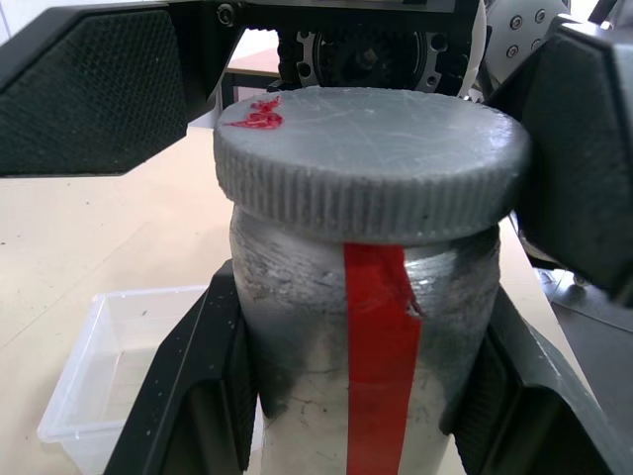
measured depth of the jar at (371, 336): 6 centimeters.
depth to the point at (491, 261): 6 centimeters.
deeper object, the grey lid at (371, 138) vs the point at (458, 92): The point at (458, 92).
